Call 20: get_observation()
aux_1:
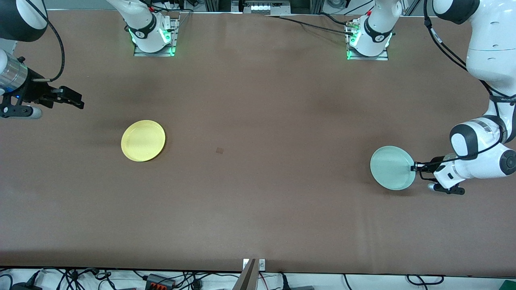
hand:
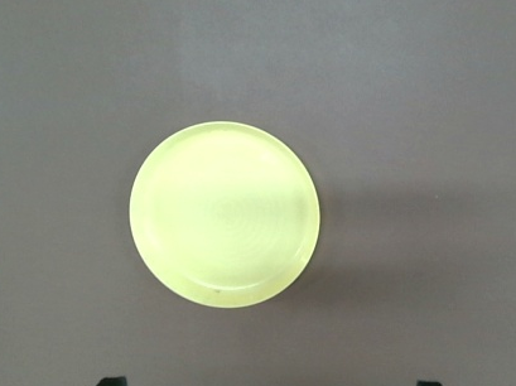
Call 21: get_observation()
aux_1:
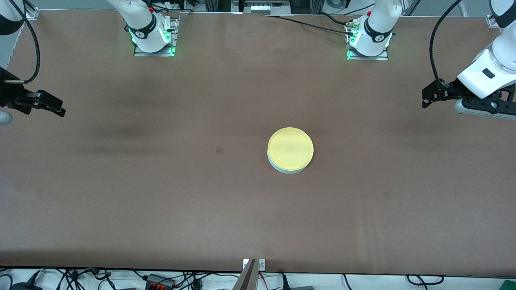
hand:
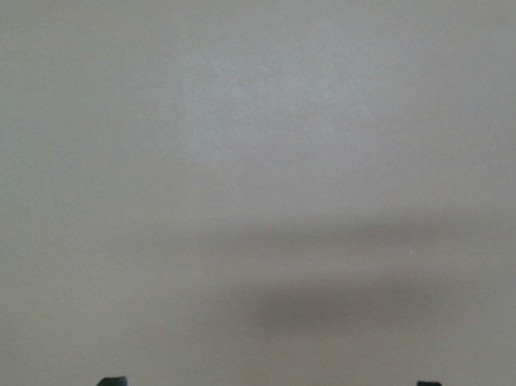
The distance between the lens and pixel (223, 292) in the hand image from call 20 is 505 mm.
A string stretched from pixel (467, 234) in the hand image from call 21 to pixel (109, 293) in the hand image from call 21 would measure 418 mm.
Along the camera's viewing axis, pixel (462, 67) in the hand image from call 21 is 520 mm out.
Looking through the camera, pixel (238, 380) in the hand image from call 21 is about 573 mm away.
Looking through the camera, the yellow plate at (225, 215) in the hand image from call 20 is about 498 mm away.
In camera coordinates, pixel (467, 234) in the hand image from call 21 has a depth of 533 mm.
